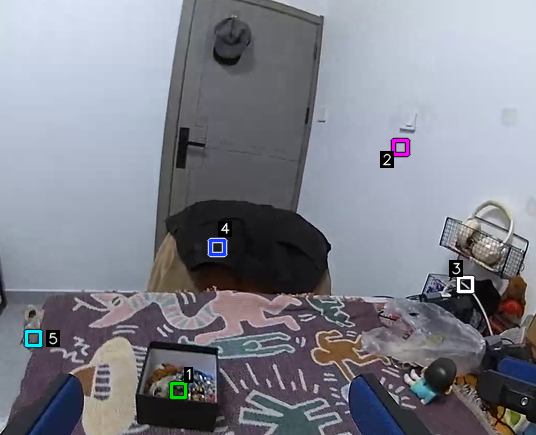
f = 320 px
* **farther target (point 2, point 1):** point 2
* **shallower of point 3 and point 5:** point 5
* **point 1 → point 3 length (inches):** 30.7
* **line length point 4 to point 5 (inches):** 20.1
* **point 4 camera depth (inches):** 32.8
